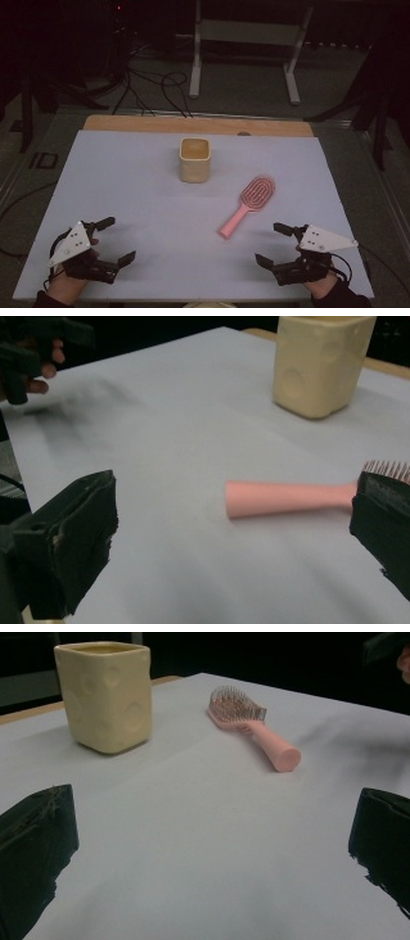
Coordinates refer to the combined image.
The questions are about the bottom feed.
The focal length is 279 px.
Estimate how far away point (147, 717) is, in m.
0.34
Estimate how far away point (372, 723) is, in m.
0.46
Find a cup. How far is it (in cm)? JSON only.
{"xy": [104, 694], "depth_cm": 28.1}
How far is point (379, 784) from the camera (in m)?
0.30
